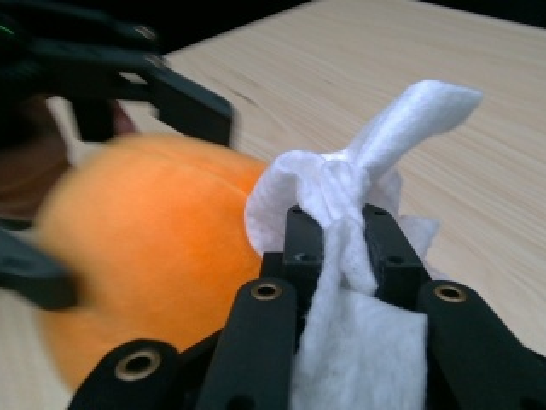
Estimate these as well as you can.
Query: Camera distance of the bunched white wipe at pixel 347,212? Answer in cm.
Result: 9.2 centimeters.
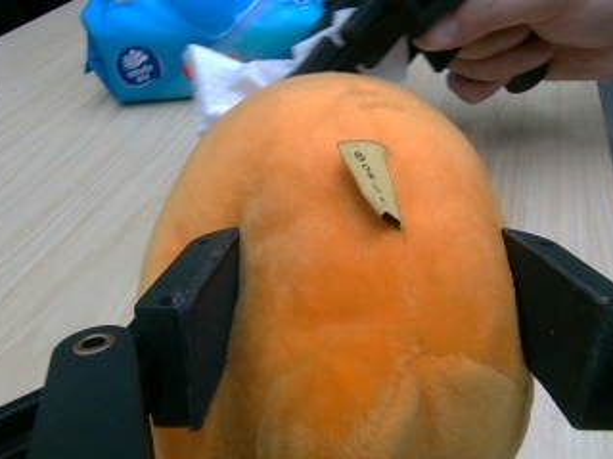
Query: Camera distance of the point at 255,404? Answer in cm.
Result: 7.9 centimeters.
